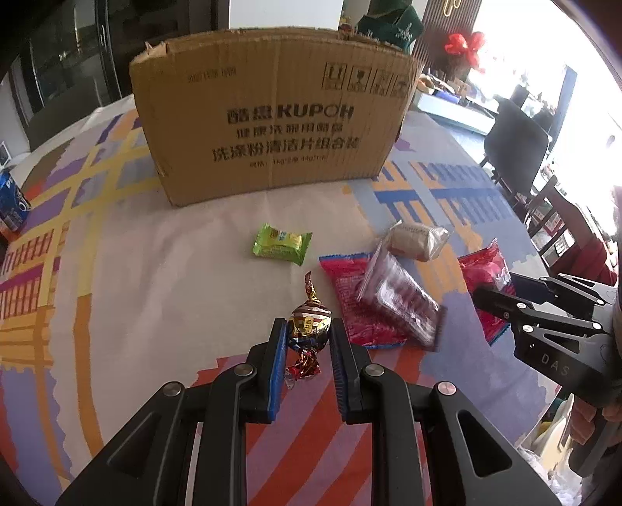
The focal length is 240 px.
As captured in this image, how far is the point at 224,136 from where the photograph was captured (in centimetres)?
15.7

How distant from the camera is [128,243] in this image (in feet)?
0.601

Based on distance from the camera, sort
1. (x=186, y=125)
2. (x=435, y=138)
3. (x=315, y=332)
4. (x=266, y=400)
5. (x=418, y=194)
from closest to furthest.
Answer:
(x=266, y=400)
(x=315, y=332)
(x=186, y=125)
(x=418, y=194)
(x=435, y=138)

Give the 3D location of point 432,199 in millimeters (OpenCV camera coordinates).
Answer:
(155, -81, 260)

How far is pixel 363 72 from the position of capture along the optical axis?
5.29 inches

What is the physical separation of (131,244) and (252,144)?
147 millimetres

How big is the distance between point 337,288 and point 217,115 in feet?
0.512

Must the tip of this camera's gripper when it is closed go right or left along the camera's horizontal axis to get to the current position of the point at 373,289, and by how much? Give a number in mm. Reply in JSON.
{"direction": "right", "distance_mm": 43}

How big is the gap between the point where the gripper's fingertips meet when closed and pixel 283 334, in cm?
3.0

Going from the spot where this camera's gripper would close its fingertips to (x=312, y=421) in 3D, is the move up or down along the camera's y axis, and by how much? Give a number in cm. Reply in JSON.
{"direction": "down", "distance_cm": 7.1}

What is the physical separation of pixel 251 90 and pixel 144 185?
0.180 meters

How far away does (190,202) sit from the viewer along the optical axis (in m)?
0.204

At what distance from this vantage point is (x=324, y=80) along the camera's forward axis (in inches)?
5.38

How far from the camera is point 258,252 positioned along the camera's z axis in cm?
18.6

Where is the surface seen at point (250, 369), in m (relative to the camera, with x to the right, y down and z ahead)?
(-0.020, 0.036, 0.076)

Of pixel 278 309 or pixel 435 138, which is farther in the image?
pixel 435 138

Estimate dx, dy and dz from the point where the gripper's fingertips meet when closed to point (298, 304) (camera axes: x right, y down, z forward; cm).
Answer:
(-0.7, -0.5, 4.8)

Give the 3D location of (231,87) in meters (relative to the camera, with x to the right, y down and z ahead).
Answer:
(-0.052, -0.120, 0.123)

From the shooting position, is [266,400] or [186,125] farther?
[186,125]

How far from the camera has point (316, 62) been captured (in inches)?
4.80

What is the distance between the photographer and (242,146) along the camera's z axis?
6.75 inches

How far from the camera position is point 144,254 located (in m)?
0.180

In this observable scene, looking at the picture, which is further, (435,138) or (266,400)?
(435,138)

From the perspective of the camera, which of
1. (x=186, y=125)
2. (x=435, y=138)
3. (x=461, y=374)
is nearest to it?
(x=186, y=125)

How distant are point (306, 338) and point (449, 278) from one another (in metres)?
0.172

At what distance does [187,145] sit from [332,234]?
14.6cm

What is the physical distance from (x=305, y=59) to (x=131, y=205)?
0.734 ft
